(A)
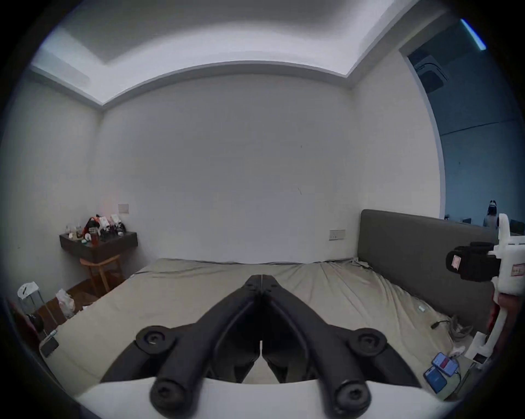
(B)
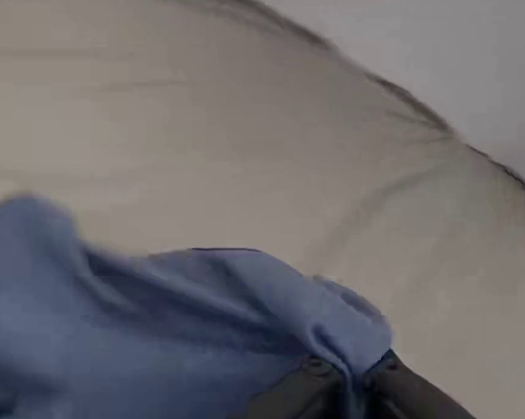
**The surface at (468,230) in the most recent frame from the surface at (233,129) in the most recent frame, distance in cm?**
About 52 cm, straight-line.

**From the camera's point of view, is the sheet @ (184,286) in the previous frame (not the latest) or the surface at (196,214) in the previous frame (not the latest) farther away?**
Farther: the surface at (196,214) in the previous frame (not the latest)

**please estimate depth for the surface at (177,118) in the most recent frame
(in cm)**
50 cm from the camera.

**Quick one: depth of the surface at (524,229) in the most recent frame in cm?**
It's about 79 cm away.

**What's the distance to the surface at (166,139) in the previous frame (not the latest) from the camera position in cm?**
Roughly 121 cm.

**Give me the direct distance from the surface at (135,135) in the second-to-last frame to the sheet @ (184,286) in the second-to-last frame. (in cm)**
Estimated: 162 cm.

